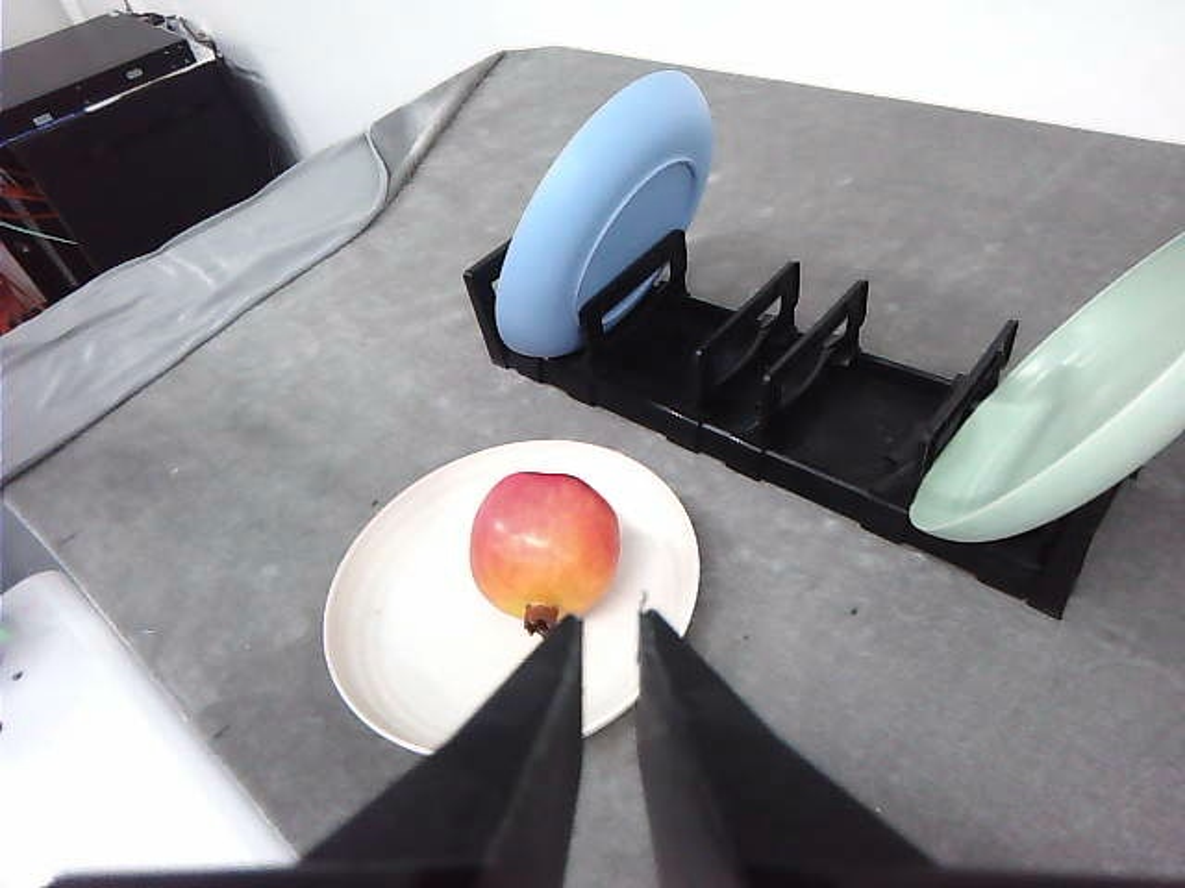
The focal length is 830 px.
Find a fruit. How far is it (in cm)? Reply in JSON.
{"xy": [545, 541], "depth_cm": 40.9}
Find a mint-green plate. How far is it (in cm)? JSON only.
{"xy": [1093, 443], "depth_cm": 30.5}
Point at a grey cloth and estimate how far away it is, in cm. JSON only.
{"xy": [1013, 735], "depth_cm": 37.1}
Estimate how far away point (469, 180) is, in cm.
85.2
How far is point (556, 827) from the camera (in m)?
0.10
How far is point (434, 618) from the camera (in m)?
0.46
